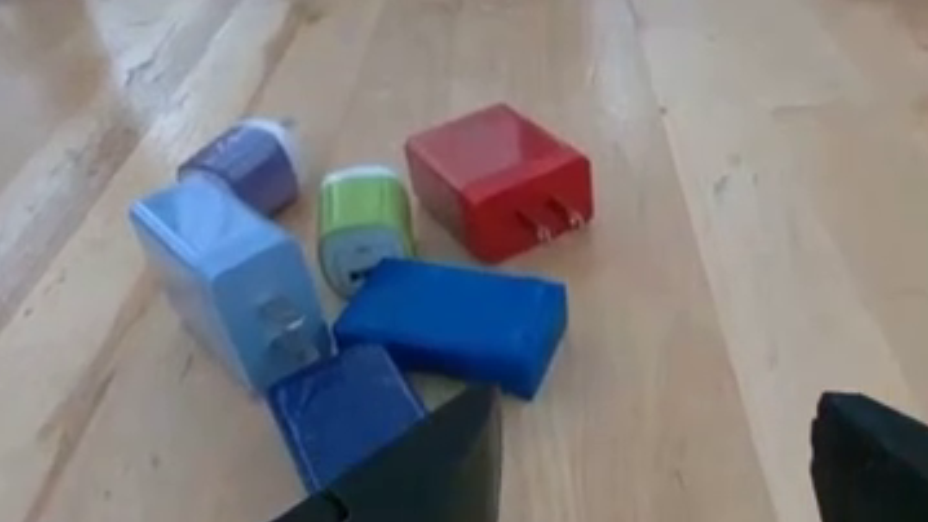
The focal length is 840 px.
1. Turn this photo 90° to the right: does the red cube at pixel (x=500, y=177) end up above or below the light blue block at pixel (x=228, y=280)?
below
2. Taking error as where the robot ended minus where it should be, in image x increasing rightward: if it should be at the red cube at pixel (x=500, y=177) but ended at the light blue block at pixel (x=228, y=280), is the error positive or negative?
negative
